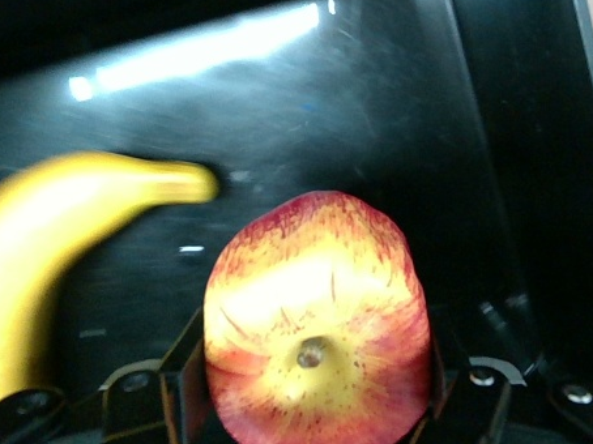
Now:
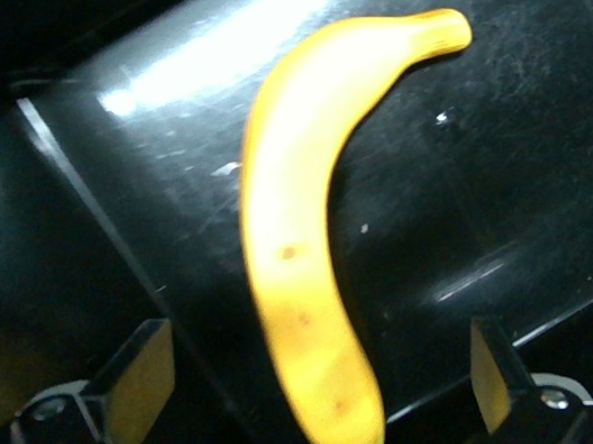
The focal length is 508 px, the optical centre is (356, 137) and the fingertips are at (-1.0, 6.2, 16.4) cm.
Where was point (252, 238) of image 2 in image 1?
out of view
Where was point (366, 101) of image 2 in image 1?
[87, 232]
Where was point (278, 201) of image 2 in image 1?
out of view
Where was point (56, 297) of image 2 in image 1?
out of view
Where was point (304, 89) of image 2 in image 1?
[24, 214]
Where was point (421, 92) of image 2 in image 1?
[172, 225]
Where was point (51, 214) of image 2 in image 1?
out of view
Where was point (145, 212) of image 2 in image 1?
out of view
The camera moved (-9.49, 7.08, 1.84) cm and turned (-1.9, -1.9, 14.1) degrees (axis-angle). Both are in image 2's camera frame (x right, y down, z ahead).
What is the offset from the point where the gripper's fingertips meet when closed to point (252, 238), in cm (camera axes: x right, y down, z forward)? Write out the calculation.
Same point in image 1: out of view, so can't triangulate
Depth by eye ≈ 18.3 cm
Right of the camera = (x − centre x) × depth ÷ focal length = (252 − 356) × 18.3 ÷ 508 = -3.7 cm
Down from the camera = (y − centre y) × depth ÷ focal length = (238 − 137) × 18.3 ÷ 508 = 3.6 cm
From the fingertips = (right, down, depth) − fingertips = (-3.7, 3.6, 18.3) − (-1.0, 6.2, 16.4) = (-2.7, -2.6, 1.9) cm
Between the fingers? no
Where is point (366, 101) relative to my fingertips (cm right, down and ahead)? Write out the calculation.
Same point in image 1: (87, 232)
Lens distortion: small
Without the rotation = (87, 232) rotated by (1.9, 1.9, -14.1) degrees = (138, 272)
Parallax in x = 138 − 366 = -228 px
Pixels from centre = 138 − 356 = -218 px
Depth = (focal length × move right − pixels from centre × move ahead) ÷ parallax = (508 × (-9.49) − (-218) × 1.84) ÷ (-228) = (-4820.92 − (-401.12)) ÷ (-228) = -4419.8 ÷ (-228) = 19.4 cm
Right of the camera = (x − centre x) × depth ÷ focal length = (366 − 356) × 19.4 ÷ 508 = 0.4 cm
Down from the camera = (y − centre y) × depth ÷ focal length = (101 − 137) × 19.4 ÷ 508 = -1.4 cm
From the fingertips = (right, down, depth) − fingertips = (0.4, -1.4, 19.4) − (-1.0, 6.2, 16.4) = (1.4, -7.6, 3.0) cm
Between the fingers? no
